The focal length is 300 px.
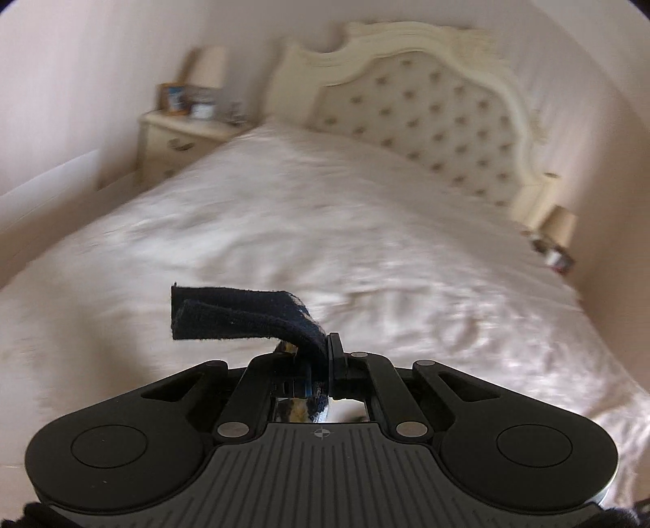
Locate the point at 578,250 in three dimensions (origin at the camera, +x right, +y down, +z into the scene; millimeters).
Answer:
(1887, -141, 1607)

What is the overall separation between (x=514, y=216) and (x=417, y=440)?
6.462 feet

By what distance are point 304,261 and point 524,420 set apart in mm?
515

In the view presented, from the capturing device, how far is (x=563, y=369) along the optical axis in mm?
603

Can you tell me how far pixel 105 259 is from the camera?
33.5 centimetres

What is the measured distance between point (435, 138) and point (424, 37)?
1.837ft

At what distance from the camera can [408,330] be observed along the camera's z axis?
51.8cm

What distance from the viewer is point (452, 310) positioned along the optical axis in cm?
63.2

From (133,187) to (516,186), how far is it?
2.127 m

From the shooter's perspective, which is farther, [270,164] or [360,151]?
[360,151]

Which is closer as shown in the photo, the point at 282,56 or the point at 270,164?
the point at 270,164

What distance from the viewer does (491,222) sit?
1.294 metres

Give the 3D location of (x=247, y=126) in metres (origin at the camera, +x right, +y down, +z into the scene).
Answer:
(-0.377, -0.745, 1.416)

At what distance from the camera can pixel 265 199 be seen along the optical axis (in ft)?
2.288

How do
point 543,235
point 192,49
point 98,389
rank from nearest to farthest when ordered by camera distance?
point 98,389 → point 192,49 → point 543,235

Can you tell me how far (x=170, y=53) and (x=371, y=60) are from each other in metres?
1.010

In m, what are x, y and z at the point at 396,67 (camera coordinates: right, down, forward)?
(0.378, -1.009, 1.228)

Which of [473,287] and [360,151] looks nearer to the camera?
[473,287]

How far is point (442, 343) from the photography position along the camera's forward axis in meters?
0.526

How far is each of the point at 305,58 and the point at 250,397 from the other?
160.6cm

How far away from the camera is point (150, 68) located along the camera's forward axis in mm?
1014

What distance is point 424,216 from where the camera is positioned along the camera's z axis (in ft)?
3.548

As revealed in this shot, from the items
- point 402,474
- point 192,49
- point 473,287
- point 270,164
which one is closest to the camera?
point 402,474
